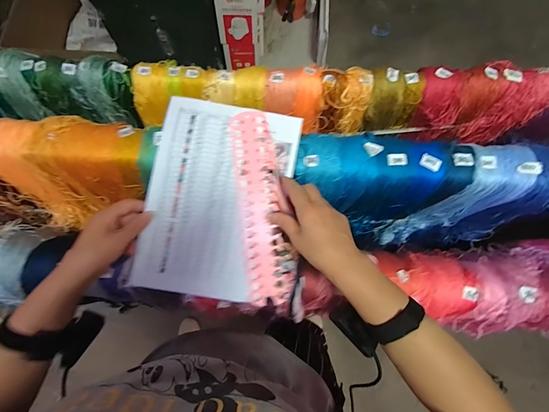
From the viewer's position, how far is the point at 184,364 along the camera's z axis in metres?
0.346

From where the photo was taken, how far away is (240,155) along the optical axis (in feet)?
1.491

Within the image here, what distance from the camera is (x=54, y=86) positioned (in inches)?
23.32

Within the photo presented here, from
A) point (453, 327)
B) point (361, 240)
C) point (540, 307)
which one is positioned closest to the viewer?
point (540, 307)

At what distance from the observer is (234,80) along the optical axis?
0.591 meters

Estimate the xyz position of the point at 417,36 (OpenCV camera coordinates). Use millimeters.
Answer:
(920, -1095, 1915)

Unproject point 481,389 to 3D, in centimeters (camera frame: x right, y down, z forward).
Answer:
(21.8, 19.3, 31.1)

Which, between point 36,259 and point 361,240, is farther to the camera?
point 361,240

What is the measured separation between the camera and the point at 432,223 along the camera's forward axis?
64.7 centimetres

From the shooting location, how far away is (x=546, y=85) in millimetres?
572

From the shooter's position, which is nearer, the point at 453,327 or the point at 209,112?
the point at 209,112

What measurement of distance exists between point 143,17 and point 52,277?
3.129 ft

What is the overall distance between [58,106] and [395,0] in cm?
213.1

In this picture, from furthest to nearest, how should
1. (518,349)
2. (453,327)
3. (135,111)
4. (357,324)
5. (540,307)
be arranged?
(518,349) → (135,111) → (453,327) → (540,307) → (357,324)

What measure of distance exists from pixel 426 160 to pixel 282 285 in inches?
11.76

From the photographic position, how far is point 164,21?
99.6cm

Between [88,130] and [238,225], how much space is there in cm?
28.1

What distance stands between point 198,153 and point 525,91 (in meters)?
0.634

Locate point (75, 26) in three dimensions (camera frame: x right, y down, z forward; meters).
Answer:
(-0.933, -0.841, 1.393)

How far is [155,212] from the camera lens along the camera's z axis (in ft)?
1.462

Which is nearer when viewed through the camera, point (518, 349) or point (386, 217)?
point (386, 217)

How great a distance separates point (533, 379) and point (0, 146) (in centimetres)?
211.3

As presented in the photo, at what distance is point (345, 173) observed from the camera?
464mm
